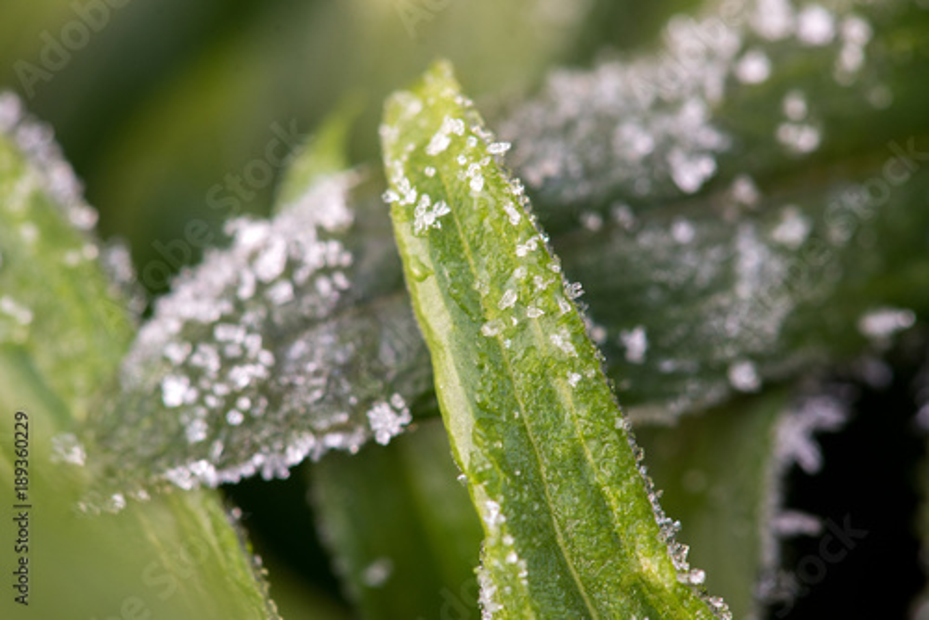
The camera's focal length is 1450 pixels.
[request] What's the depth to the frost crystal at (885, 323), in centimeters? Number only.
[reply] 4.4
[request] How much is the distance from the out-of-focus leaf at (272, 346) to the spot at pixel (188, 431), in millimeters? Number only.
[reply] 3
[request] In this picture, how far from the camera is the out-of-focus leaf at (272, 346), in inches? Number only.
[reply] 1.5
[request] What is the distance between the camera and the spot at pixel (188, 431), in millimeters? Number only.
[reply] 38
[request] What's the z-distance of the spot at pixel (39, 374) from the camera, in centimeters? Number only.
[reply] 4.1
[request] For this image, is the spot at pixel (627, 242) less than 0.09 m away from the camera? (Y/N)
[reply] Y
